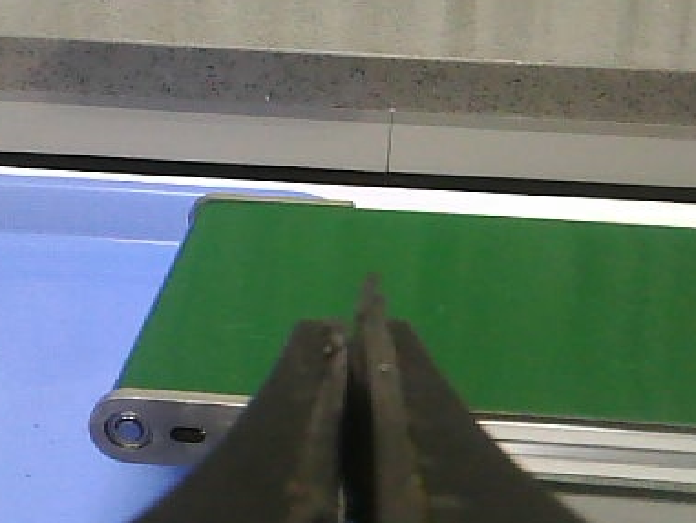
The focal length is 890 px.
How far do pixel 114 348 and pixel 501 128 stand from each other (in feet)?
1.008

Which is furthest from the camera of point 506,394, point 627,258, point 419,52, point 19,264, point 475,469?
point 419,52

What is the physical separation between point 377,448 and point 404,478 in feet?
0.035

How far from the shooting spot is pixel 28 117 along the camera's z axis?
621mm

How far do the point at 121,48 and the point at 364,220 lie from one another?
0.826 ft

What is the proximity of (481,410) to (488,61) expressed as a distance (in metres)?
0.331

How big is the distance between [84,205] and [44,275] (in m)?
0.053

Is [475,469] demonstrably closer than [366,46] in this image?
Yes

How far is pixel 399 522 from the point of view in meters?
0.083

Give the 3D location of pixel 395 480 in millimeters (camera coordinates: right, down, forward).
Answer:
(4, 20, 86)

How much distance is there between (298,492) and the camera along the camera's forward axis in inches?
3.06

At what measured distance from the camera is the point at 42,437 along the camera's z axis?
390 millimetres

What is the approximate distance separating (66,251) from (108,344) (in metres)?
0.102

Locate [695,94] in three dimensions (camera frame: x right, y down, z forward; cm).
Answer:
(23.1, -11.1, 58.9)

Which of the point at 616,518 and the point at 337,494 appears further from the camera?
the point at 616,518

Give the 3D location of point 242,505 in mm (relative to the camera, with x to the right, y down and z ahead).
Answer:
(-9, 20, 76)

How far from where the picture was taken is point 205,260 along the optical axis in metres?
0.393

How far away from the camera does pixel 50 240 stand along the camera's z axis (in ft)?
1.758

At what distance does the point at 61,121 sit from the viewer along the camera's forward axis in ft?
2.044

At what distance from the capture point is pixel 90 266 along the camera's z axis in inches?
20.19

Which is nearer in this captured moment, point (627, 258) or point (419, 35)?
point (627, 258)

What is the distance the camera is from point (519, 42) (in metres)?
0.623

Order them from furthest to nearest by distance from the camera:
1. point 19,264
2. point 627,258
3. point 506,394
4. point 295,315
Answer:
point 19,264 → point 627,258 → point 295,315 → point 506,394
